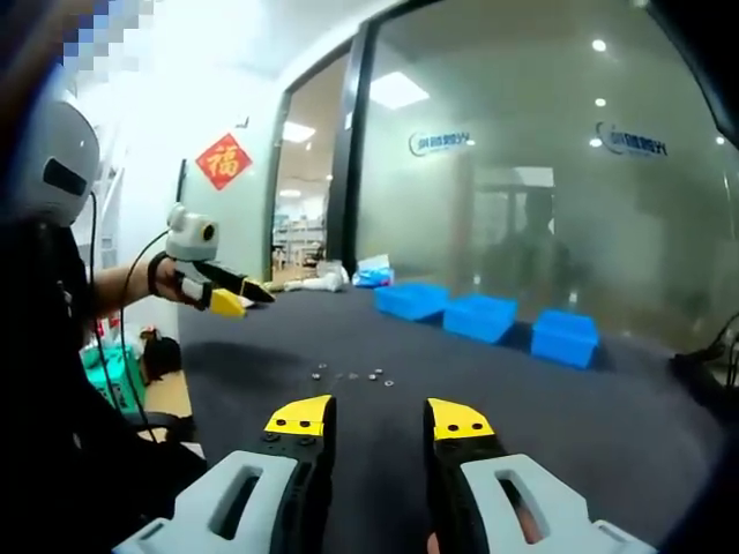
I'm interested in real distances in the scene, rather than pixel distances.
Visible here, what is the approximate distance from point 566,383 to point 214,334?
54.9 cm

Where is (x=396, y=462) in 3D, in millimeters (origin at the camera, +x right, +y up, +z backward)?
(12, -135, -151)

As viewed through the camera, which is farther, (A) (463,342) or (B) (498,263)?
(B) (498,263)

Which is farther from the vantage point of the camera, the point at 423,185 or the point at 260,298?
the point at 423,185

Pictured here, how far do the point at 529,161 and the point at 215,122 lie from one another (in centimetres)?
193.8

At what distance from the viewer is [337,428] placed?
18.6cm

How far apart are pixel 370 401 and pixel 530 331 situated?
1.322ft

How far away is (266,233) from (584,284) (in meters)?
1.876

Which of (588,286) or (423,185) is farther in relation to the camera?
(423,185)

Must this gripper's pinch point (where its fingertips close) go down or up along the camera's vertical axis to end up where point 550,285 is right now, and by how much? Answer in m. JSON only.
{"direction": "up", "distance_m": 0.054}

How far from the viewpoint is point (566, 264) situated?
49.4cm

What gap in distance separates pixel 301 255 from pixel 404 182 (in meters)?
0.928

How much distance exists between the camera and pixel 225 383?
221 millimetres

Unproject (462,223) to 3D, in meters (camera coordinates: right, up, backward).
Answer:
(0.246, 0.187, -0.695)

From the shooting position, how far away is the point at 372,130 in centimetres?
90.8

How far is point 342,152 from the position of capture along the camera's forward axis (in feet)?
3.170

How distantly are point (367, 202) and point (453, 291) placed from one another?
1.667 feet

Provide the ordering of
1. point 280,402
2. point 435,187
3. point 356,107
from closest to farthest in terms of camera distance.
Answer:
1. point 280,402
2. point 435,187
3. point 356,107

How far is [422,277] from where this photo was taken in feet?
2.692

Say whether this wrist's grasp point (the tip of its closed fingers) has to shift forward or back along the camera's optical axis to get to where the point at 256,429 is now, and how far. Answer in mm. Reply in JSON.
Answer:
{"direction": "forward", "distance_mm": 37}

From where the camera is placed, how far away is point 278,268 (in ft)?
5.724

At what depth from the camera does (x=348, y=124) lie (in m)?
0.929

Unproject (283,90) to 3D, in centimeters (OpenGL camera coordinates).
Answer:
(-81.8, 163.6, -144.6)

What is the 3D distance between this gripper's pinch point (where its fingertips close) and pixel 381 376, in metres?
0.166

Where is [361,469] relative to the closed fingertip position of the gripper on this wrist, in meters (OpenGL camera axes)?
(-0.025, -0.079, -0.014)

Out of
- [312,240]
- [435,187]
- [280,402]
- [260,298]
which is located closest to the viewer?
[280,402]

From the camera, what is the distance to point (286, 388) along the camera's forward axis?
238 millimetres
